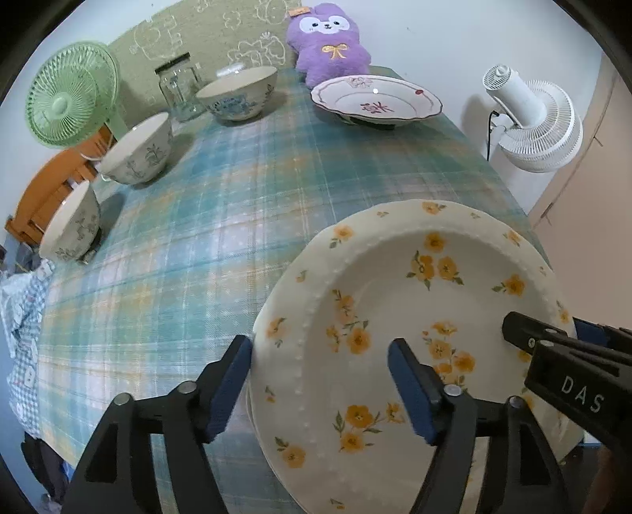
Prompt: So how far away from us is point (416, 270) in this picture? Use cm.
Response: Its depth is about 14.4 cm.

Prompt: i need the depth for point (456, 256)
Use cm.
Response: 13.8 cm, roughly.

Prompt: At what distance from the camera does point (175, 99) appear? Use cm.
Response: 30.0 cm or so.

